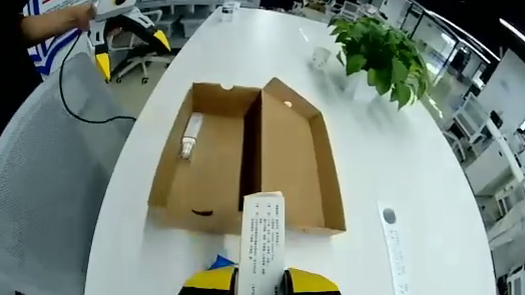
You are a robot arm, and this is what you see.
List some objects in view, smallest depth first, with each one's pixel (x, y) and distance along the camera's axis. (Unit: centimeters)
1. open brown cardboard box: [270, 138], 36.2 cm
2. white tube: [189, 137], 39.9 cm
3. green potted plant: [390, 61], 46.8 cm
4. white cup: [321, 55], 70.1 cm

